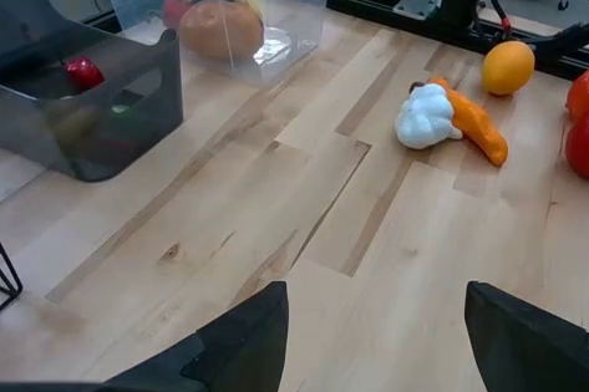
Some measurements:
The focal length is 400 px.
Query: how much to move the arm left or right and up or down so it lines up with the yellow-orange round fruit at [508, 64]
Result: 7.1 inches to the right, then 3.0 inches up.
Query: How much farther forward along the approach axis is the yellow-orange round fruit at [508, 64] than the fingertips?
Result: About 15.9 inches.
